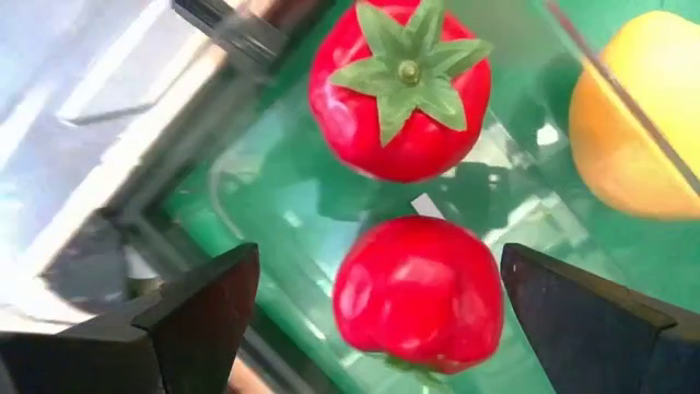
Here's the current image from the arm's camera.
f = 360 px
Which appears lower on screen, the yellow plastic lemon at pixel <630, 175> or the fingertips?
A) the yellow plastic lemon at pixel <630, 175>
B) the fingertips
B) the fingertips
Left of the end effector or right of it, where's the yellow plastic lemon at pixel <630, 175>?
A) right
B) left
A) right
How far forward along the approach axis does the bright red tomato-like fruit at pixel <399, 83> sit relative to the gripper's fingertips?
1.7 cm
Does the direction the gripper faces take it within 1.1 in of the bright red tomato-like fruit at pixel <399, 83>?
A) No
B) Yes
A) No
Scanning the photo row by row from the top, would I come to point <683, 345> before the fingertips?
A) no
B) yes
A) no
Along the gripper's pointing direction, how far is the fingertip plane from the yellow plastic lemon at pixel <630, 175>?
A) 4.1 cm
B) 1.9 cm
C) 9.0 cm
B) 1.9 cm
